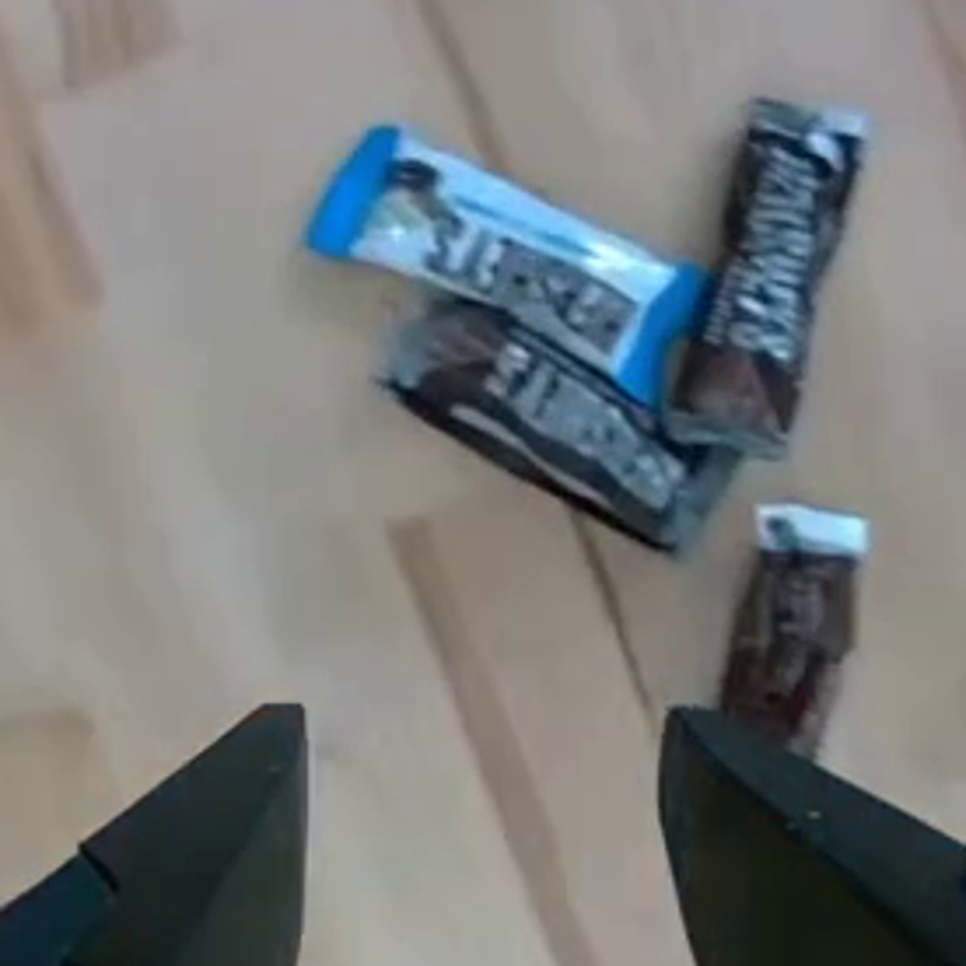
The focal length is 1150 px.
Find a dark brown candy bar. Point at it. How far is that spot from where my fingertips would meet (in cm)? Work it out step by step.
Where the fingertips would meet: at (517, 773), depth ≈ 10.9 cm
Dark brown candy bar: at (488, 379), depth ≈ 26.7 cm
Ahead = object depth − fingertip depth = 26.7 − 10.9 = 15.8 cm
Right of the fingertips ≈ 0.9 cm
Down from the fingertips ≈ -6.5 cm
Distance = √(ahead² + right² + down²) = √(15.8² + 0.9² + (-6.5)²) = 17.1 cm
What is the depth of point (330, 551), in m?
0.285
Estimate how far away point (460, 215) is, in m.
0.263
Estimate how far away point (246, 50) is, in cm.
27.6
